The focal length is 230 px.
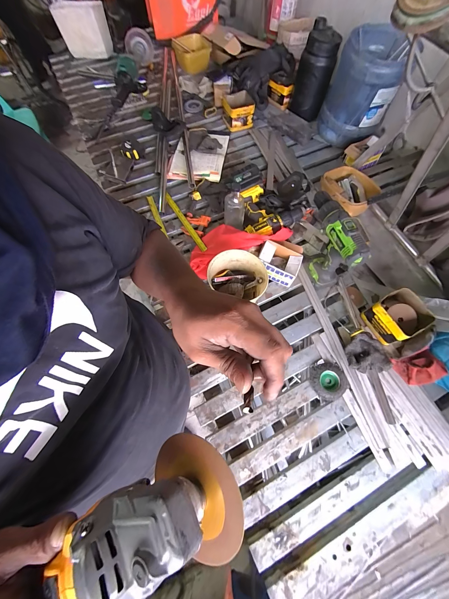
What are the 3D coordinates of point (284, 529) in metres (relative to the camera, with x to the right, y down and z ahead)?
(0.134, 0.517, 0.518)

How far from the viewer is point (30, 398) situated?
216 mm

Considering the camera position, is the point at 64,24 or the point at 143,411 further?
the point at 64,24

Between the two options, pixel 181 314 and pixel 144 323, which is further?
pixel 144 323

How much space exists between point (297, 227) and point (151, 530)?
2.782 ft

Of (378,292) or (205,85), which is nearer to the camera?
(378,292)

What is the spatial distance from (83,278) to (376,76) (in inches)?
42.32

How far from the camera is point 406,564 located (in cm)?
92.8

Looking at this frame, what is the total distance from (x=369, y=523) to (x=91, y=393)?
2.220 ft

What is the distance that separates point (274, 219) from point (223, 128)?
60.7 cm

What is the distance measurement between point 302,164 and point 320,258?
1.697ft

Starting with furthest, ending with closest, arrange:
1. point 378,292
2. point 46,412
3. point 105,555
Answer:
1. point 378,292
2. point 46,412
3. point 105,555

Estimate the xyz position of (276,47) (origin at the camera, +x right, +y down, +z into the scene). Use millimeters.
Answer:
(211, -1023, 937)

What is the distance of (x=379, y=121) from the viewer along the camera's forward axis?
878 mm

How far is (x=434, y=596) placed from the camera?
2.936 feet

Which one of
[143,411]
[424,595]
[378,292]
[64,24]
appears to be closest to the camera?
[143,411]

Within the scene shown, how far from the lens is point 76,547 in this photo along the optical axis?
16.1cm

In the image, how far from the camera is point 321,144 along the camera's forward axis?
1.011 metres

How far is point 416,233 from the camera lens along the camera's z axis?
78.5cm

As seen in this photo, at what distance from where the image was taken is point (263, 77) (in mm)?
997

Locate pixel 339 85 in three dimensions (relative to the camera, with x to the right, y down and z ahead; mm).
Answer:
(421, -779, 841)

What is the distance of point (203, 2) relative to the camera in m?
1.187

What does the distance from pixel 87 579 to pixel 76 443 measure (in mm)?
144
